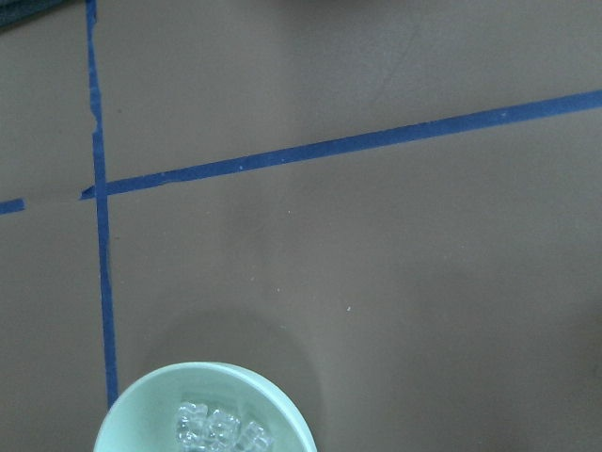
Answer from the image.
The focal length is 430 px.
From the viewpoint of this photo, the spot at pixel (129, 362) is 12.3 in away.
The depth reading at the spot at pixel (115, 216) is 12.7 in.
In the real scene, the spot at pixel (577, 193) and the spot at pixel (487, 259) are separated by 2.4 in, point to point.
